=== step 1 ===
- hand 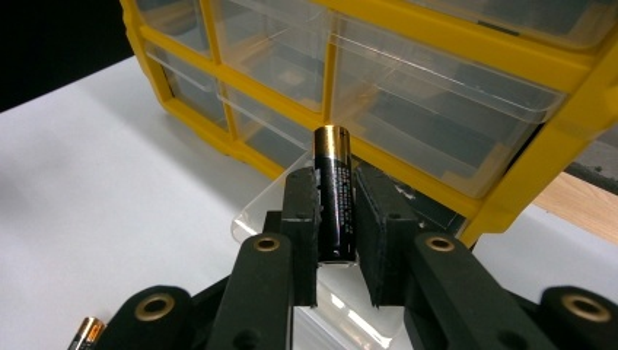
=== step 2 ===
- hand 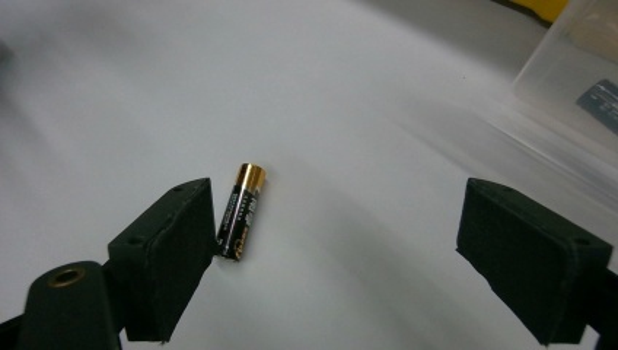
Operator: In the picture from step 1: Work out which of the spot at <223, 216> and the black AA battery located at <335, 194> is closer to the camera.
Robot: black AA battery located at <335, 194>
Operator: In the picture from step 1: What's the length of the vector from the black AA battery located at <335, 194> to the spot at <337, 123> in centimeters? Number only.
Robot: 14.9
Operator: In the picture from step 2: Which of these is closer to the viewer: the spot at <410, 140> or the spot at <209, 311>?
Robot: spot at <209, 311>
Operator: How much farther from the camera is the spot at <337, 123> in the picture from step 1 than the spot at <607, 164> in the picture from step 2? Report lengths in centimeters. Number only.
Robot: 7.0
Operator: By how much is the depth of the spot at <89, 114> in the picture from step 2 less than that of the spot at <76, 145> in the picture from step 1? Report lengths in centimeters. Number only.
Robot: 17.5
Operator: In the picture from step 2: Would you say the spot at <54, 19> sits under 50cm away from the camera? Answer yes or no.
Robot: Yes
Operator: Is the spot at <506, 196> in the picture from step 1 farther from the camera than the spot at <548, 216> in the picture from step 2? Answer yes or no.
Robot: Yes
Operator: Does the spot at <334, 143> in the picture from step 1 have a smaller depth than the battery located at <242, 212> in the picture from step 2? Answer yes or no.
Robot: Yes
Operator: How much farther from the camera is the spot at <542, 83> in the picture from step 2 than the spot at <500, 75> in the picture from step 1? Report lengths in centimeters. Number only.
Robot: 4.9
